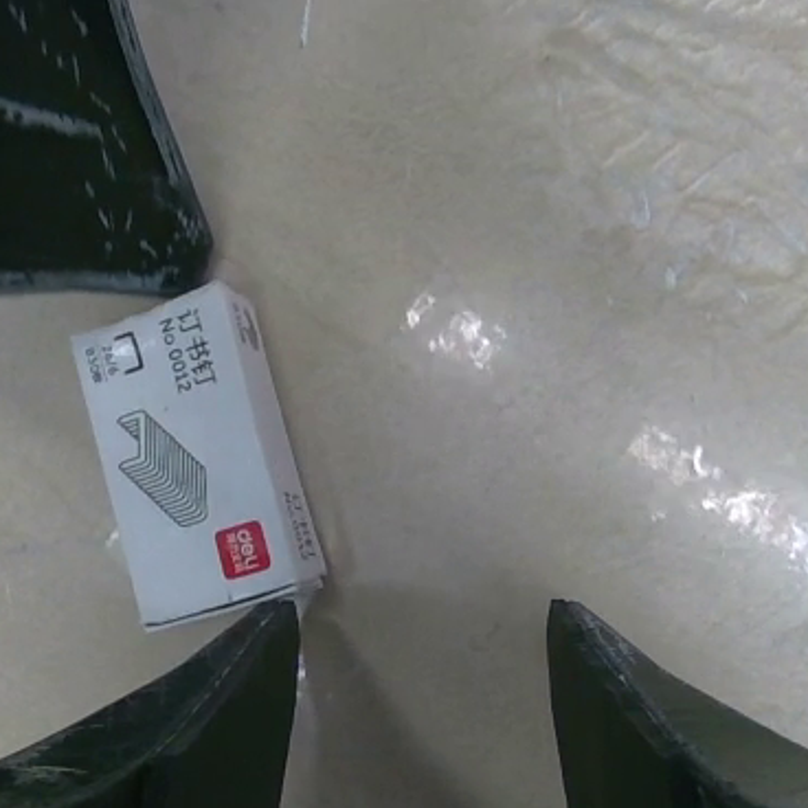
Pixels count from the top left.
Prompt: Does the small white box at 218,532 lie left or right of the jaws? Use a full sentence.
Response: Measured against the claw, the small white box at 218,532 lies left.

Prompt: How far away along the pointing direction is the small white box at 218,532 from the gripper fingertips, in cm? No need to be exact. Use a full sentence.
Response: The forward distance from the fingertips along the approach axis to the small white box at 218,532 is 1 cm.

